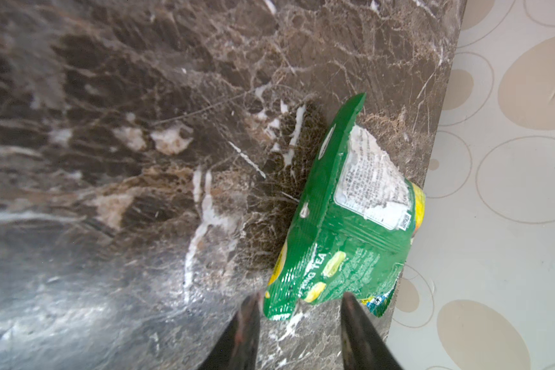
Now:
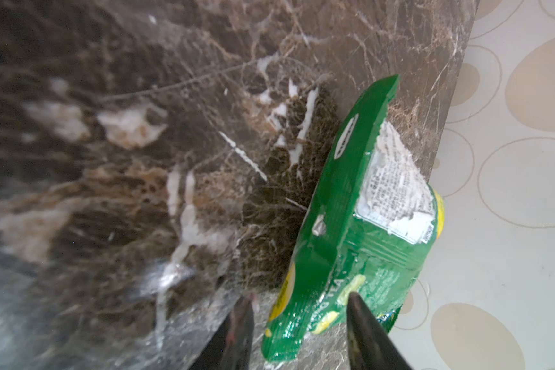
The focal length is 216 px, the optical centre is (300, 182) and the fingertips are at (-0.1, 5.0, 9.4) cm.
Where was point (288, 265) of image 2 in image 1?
[283, 245]
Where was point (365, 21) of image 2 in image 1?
[344, 49]
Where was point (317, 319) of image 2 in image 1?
[308, 288]
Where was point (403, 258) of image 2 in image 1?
[381, 241]
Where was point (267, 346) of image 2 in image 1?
[266, 305]
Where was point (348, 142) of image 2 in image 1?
[327, 146]
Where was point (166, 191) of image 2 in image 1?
[192, 184]
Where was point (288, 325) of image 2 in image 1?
[282, 289]
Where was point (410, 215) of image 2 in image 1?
[384, 204]
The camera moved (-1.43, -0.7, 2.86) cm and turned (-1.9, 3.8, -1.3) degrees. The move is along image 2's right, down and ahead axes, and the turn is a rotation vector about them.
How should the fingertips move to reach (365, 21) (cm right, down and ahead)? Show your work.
Match in image 1: (344, 49)
Lens distortion: small
Corrected for the turn = (344, 49) rotated by (1.9, -3.8, 1.3) degrees = (333, 41)
Disparity in x = 333 - 365 = -32 px
Pixels from centre = 333 - 300 = 33 px
Depth = (focal length * move right - pixels from centre * move ahead) / disparity = (216 * (-1.43) - 33 * 2.86) / (-32) = (-308.88 - 94.38) / (-32) = -403.26 / (-32) = 12.6 cm
Right of the camera ~ 3.8 cm
Down from the camera ~ -8.8 cm
Offset = (right, down, depth) - fingertips = (3.8, -8.8, 12.6) - (-0.1, 5.0, 9.4) = (3.9, -13.8, 3.2) cm
Between the fingers? no
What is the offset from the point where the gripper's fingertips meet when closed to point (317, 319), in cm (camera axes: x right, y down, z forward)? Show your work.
Match in image 1: (308, 288)
Lens distortion: small
Corrected for the turn = (308, 288) rotated by (1.9, -3.8, 1.3) degrees = (291, 279)
Disparity in y = 279 - 319 = -40 px
Pixels from centre = 279 - 182 = 97 px
Depth = (focal length * move down - pixels from centre * move ahead) / disparity = (216 * (-0.7) - 97 * 2.86) / (-40) = (-151.2 - 277.42) / (-40) = -428.62 / (-40) = 10.7 cm
Right of the camera ~ 0.9 cm
Down from the camera ~ 6.3 cm
Offset = (right, down, depth) - fingertips = (0.9, 6.3, 10.7) - (-0.1, 5.0, 9.4) = (1.0, 1.3, 1.3) cm
Between the fingers? maybe
